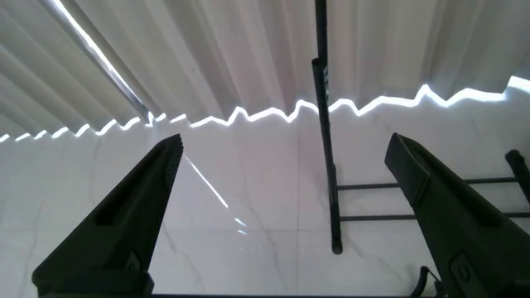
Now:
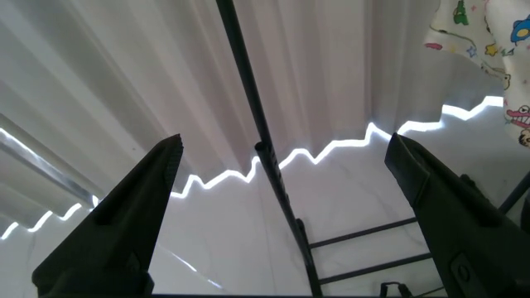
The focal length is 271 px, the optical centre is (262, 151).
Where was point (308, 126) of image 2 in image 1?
[359, 76]
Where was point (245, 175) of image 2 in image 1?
[288, 115]
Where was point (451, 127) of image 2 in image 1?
[515, 102]
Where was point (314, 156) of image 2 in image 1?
[358, 108]
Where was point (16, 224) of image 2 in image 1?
[88, 126]
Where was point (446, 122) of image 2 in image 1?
[511, 95]
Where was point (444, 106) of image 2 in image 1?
[512, 78]
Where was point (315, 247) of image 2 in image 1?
[343, 189]
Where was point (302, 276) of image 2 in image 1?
[325, 212]
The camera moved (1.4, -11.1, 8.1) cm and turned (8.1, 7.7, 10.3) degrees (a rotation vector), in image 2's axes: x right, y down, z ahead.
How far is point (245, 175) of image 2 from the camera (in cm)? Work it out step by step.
Same point in image 1: (288, 115)
Lens distortion: small
With the camera's turn undone = (288, 115) rotated by (-8.1, -7.7, -10.3) degrees = (248, 153)
Parallax in y = 153 - 175 = -22 px
Pixels from centre = 153 - 151 = 2 px
Depth = (focal length × move down - pixels from centre × move ahead) / parallax = (271 × (-11.1) - 2 × 8.1) / (-22) = (-3008.1 - 16.2) / (-22) = -3024.3 / (-22) = 137.5 cm
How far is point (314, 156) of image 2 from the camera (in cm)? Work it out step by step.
Same point in image 1: (358, 108)
Lens distortion: small
With the camera's turn undone = (358, 108) rotated by (-8.1, -7.7, -10.3) degrees = (312, 135)
Parallax in y = 135 - 156 = -21 px
Pixels from centre = 135 - 151 = -16 px
Depth = (focal length × move down - pixels from centre × move ahead) / parallax = (271 × (-11.1) - (-16) × 8.1) / (-21) = (-3008.1 - (-129.6)) / (-21) = -2878.5 / (-21) = 137.1 cm
